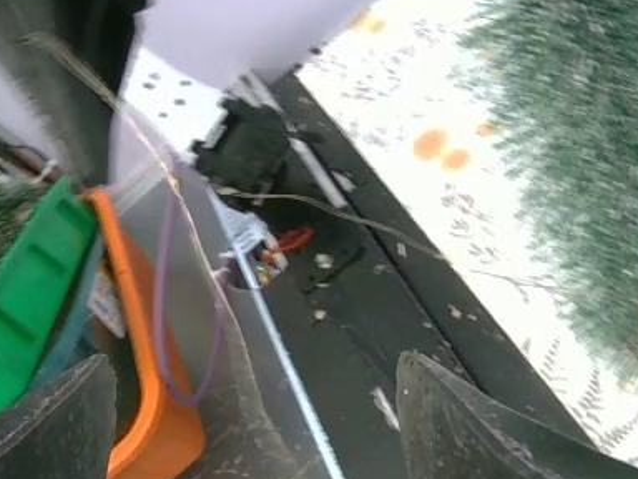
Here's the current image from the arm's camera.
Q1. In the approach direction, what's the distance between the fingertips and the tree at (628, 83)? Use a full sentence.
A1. Ignoring sideways offset, the tree at (628, 83) is ahead of the fingertips along the tool axis by 146 millimeters.

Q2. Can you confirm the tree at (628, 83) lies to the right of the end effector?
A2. yes

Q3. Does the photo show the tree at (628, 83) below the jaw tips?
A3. No.

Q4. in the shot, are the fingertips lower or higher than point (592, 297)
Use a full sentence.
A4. The fingertips are lower in the shot.

